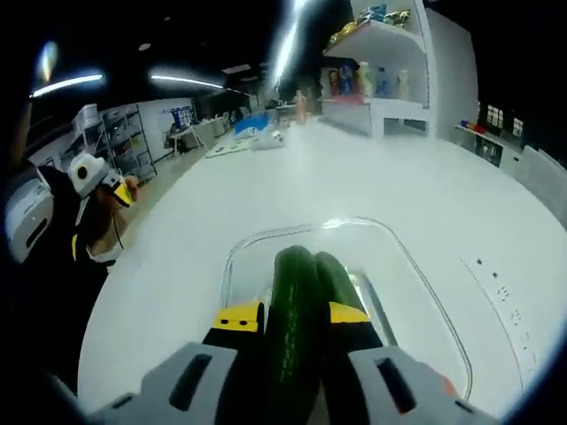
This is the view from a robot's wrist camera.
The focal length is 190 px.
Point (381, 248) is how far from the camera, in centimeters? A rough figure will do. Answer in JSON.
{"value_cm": 21}

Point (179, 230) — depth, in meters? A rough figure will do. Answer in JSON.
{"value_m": 0.30}

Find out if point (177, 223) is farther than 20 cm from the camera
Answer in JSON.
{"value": true}

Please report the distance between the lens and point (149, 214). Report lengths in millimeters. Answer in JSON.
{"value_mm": 376}

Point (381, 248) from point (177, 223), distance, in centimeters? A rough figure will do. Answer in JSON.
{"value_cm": 36}

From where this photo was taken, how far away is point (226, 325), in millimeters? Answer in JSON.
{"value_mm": 73}

